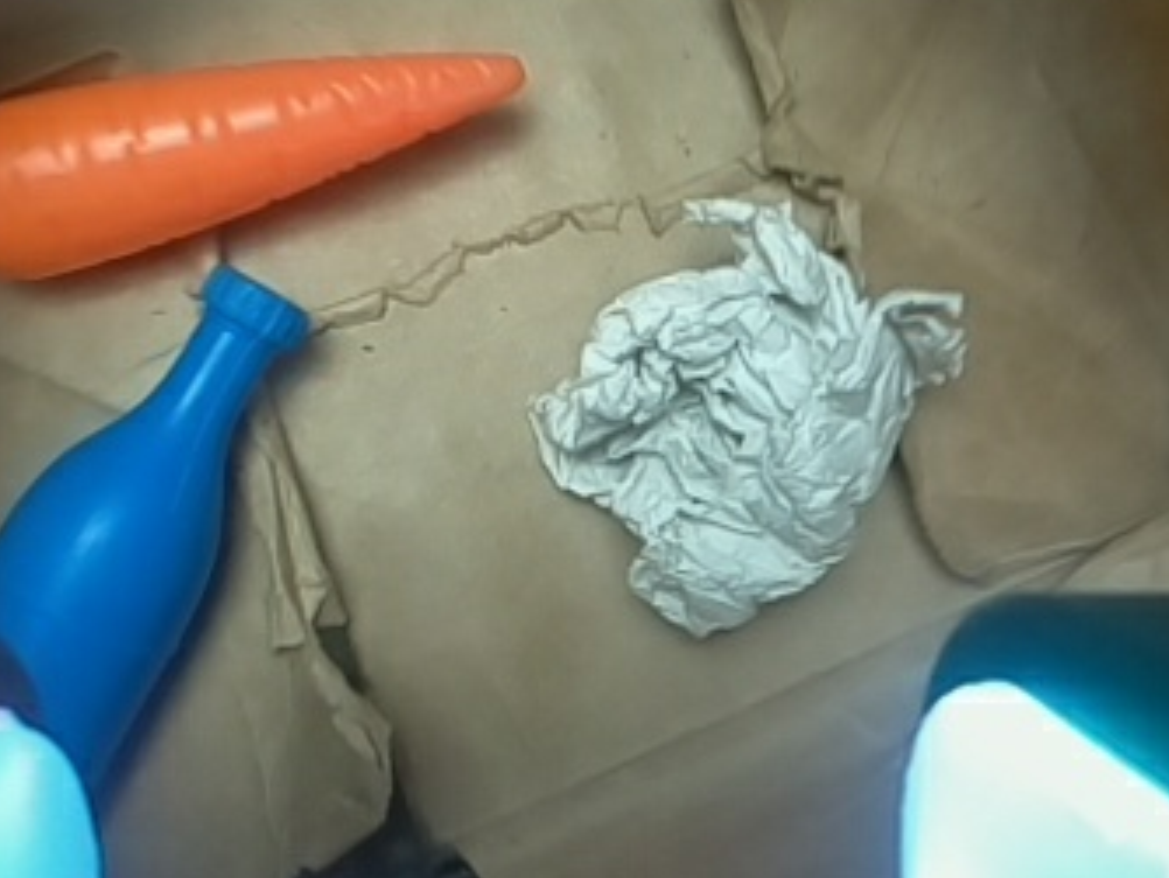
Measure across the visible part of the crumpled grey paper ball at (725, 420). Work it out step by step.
Real size ≈ 5.9 cm
Opposite edges: (630, 573), (829, 256)
Size in pixels = √((829 − 630)² + (573 − 256)²) = 374 px
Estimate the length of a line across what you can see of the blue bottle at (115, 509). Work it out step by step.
Real size ≈ 2.9 cm
Opposite edges: (46, 472), (218, 565)
Size in pixels = √((218 − 46)² + (565 − 472)²) = 196 px
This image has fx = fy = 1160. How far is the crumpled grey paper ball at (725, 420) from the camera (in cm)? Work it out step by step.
Depth = focal length × real size / size in pixels = 1160 × 5.9 / 374 = 18.3 cm
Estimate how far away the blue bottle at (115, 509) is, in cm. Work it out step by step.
Depth = focal length × real size / size in pixels = 1160 × 2.9 / 196 = 17.2 cm
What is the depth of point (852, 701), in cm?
19.7
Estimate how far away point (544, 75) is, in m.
0.210
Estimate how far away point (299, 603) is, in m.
0.186
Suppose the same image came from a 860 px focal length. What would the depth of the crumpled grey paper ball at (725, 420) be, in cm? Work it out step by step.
Depth = focal length × real size / size in pixels = 860 × 5.9 / 374 = 13.6 cm
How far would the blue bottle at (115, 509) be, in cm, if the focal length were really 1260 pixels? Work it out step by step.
Depth = focal length × real size / size in pixels = 1260 × 2.9 / 196 = 18.6 cm
